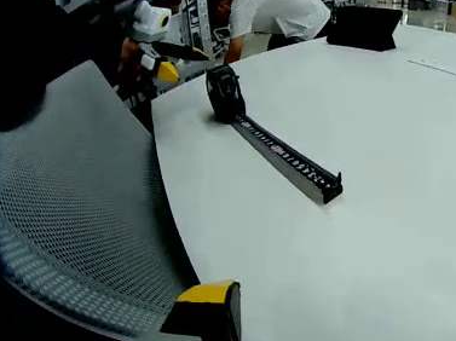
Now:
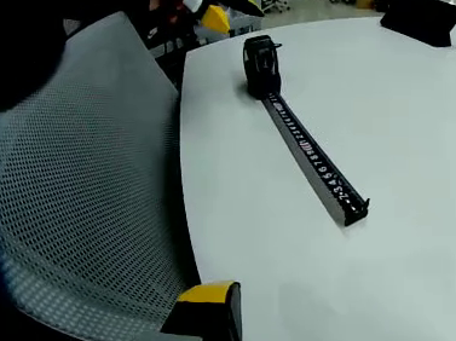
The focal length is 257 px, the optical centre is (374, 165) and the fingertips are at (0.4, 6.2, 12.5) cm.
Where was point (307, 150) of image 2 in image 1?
[279, 151]
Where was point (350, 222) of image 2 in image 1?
[329, 200]
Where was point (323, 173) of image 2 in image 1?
[297, 165]
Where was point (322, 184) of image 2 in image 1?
[297, 174]
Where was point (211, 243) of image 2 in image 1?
[203, 246]
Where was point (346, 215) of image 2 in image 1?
[323, 194]
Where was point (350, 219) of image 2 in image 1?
[327, 196]
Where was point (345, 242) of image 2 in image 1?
[325, 218]
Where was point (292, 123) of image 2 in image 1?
[261, 135]
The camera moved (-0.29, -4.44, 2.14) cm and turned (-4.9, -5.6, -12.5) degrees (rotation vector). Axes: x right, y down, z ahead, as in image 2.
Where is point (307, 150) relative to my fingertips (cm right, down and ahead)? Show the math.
Match in image 1: (279, 151)
Lens distortion: small
With the camera's turn undone = (279, 151) rotated by (4.9, 5.6, 12.5) degrees = (313, 112)
Parallax in y = 112 - 150 = -38 px
Pixels from centre = 112 - 165 = -53 px
Depth = (focal length × move down - pixels from centre × move ahead) / parallax = (257 × (-4.44) - (-53) × 2.14) / (-38) = (-1141.08 - (-113.42)) / (-38) = -1027.66 / (-38) = 27.0 cm
Right of the camera ≈ -7.2 cm
Down from the camera ≈ -1.7 cm
From the fingertips = (right, down, depth) - fingertips = (-7.2, -1.7, 27.0) - (0.4, 6.2, 12.5) = (-7.6, -7.9, 14.5) cm
Between the fingers? no
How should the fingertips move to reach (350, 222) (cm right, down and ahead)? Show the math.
Match in image 1: (329, 200)
Lens distortion: small
With the camera's turn undone = (329, 200) rotated by (4.9, 5.6, 12.5) degrees = (351, 170)
Parallax in y = 170 - 222 = -52 px
Pixels from centre = 170 - 165 = 5 px
Depth = (focal length × move down - pixels from centre × move ahead) / parallax = (257 × (-4.44) - 5 × 2.14) / (-52) = (-1141.08 - 10.7) / (-52) = -1151.78 / (-52) = 22.1 cm
Right of the camera = (x - centre x) × depth / focal length = (350 - 374) × 22.1 / 257 = -2.1 cm
Down from the camera = (y - centre y) × depth / focal length = (222 - 165) × 22.1 / 257 = 4.9 cm
From the fingertips = (right, down, depth) - fingertips = (-2.1, 4.9, 22.1) - (0.4, 6.2, 12.5) = (-2.5, -1.3, 9.6) cm
Between the fingers? no
